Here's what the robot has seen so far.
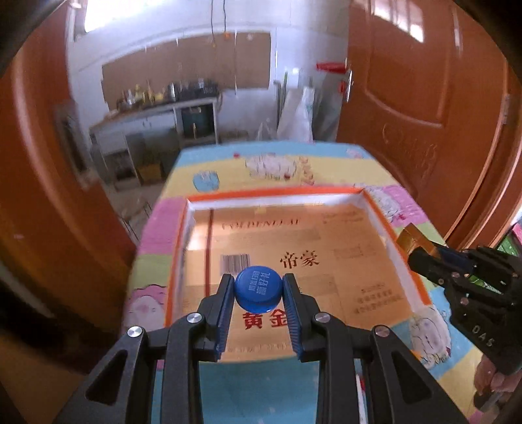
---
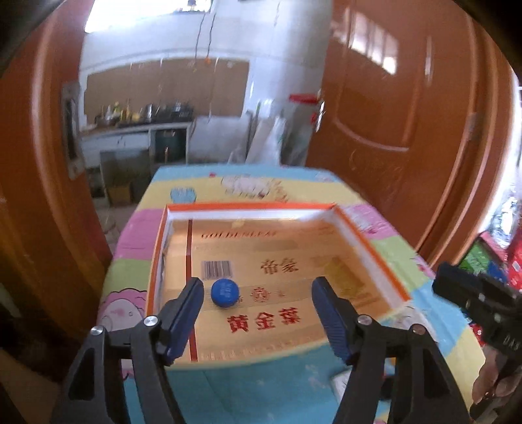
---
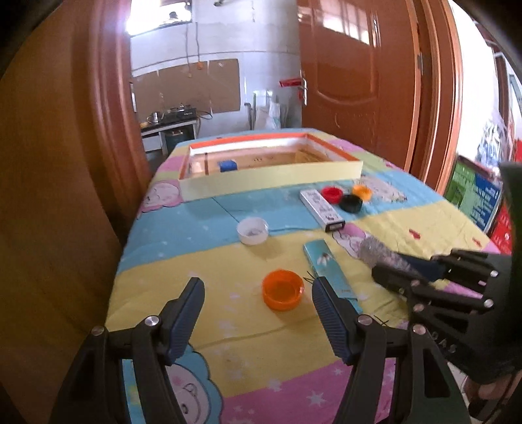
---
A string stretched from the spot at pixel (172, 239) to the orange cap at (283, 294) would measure 13.1 cm.
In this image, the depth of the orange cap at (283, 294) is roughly 14.0 cm.
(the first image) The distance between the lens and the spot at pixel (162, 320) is 18.5 cm.
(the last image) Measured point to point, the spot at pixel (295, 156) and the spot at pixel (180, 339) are 39.2 cm apart.
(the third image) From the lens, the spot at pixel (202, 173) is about 33.2 cm away.
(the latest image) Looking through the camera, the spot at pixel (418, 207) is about 24.2 cm away.
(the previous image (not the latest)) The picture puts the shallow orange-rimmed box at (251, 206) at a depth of 32.1 cm.
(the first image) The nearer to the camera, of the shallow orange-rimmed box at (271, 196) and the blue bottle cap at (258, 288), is the blue bottle cap.
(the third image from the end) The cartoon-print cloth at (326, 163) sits 44.0 cm from the camera.
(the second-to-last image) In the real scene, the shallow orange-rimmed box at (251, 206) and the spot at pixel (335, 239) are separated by 14.9 cm, point to point.
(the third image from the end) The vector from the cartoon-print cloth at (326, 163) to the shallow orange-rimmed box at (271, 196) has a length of 22.1 cm.
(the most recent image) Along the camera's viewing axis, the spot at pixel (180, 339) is 7.1 cm out.
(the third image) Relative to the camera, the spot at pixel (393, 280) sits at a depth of 12.4 cm.
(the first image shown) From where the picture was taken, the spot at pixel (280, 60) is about 147.0 cm away.
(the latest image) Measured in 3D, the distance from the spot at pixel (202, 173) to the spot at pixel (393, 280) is 32.2 cm.
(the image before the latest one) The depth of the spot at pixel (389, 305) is 21.9 cm.
